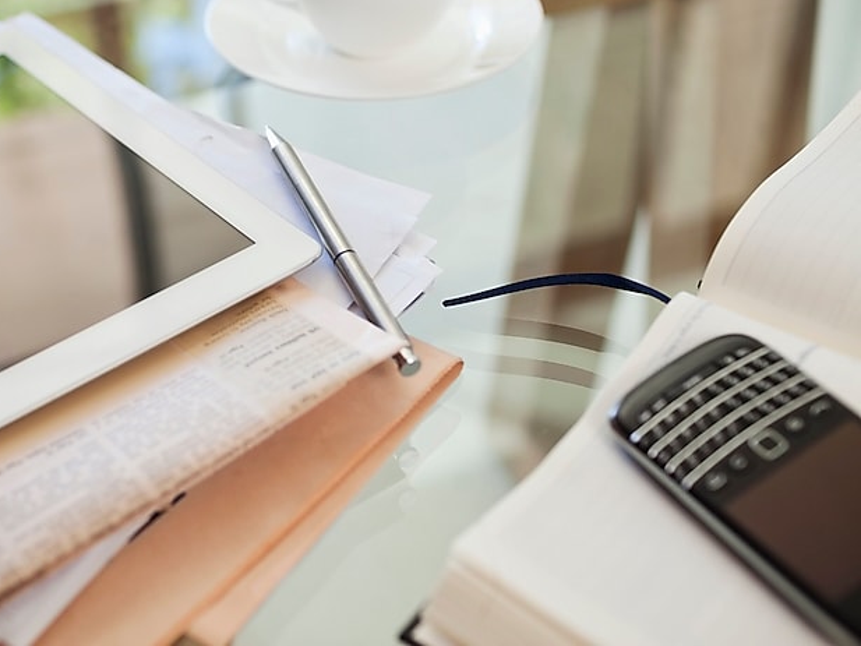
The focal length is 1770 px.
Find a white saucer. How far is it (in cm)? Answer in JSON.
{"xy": [415, 73], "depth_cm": 82.6}
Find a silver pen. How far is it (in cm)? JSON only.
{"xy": [341, 250], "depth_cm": 70.0}
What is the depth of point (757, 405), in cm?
59.5
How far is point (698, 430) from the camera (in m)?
0.591
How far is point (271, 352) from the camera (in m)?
0.650
